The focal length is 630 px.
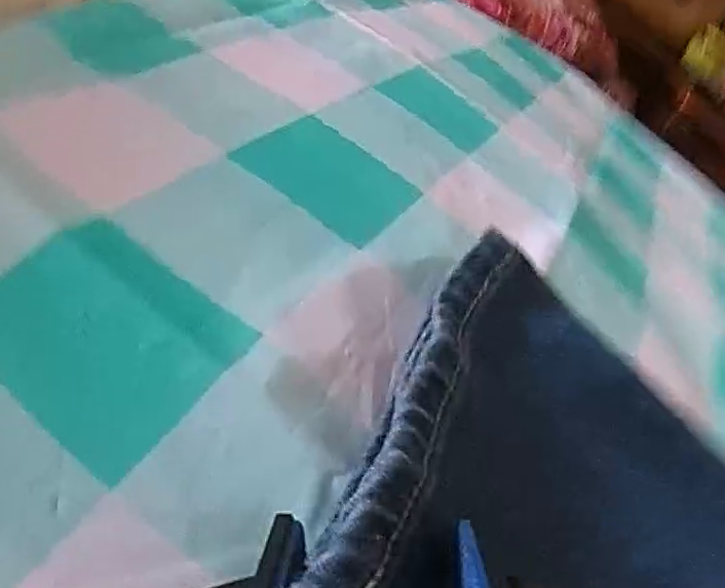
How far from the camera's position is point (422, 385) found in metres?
0.156

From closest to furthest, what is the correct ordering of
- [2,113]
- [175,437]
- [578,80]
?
[175,437]
[2,113]
[578,80]

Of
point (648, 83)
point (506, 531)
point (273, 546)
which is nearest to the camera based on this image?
point (273, 546)

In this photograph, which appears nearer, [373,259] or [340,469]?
[340,469]

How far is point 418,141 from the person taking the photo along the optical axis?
0.273 metres

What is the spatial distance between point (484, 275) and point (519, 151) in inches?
5.72

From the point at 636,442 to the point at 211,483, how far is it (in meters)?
0.147

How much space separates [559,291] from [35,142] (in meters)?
0.197

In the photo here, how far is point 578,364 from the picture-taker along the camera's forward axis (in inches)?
8.09

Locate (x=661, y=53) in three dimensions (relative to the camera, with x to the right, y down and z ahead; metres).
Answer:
(0.650, -0.555, 1.225)

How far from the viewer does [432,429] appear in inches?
5.86

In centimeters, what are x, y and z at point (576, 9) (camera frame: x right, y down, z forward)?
(36.1, -50.5, 97.9)

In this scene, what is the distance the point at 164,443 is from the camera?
0.404 ft

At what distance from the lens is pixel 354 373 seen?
16.2 cm

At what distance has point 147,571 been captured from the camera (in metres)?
0.103

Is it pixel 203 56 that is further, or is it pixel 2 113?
pixel 203 56

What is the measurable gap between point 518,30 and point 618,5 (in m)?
0.720

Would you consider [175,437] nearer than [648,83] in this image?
Yes

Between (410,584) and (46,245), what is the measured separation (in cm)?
11.5

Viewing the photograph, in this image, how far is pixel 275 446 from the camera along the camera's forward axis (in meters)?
0.135

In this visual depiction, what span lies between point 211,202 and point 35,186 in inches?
2.04

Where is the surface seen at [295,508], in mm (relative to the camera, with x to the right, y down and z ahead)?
(-14, 45, 127)

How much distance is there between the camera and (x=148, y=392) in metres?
0.129
